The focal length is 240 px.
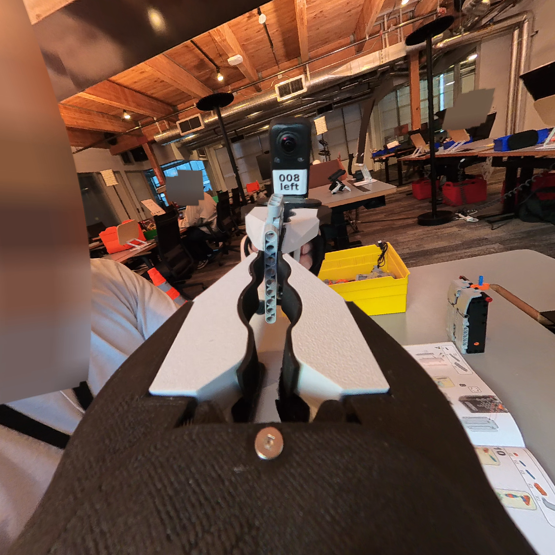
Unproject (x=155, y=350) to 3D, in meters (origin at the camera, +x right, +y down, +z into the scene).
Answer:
(-0.038, 0.023, 0.075)

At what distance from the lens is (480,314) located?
384 millimetres

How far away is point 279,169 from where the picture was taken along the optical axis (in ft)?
0.902

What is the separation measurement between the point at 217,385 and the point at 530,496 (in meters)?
0.372

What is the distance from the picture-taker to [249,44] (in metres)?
4.662

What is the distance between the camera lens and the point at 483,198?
3271mm

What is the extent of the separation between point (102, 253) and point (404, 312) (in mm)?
3763

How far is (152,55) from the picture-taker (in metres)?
2.309

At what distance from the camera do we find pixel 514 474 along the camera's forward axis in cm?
26.4

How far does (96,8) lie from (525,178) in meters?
4.374

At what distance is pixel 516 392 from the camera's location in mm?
343

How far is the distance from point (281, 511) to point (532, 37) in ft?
27.084

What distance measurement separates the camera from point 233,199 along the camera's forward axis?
4600 millimetres

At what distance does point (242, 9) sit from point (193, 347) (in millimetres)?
3110

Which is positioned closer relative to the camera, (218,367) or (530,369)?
(218,367)

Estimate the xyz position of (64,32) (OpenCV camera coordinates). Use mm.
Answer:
(-2092, -2397, 2301)

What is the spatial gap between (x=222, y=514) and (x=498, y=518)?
0.049 m

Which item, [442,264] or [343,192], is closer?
[442,264]

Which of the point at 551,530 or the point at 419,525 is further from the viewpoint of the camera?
the point at 551,530

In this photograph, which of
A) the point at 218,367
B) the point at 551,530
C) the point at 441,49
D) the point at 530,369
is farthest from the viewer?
the point at 441,49

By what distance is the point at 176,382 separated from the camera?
66mm

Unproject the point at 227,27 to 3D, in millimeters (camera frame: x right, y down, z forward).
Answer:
(-815, -4026, 3828)

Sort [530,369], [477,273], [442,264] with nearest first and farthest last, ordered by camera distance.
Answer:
1. [530,369]
2. [477,273]
3. [442,264]
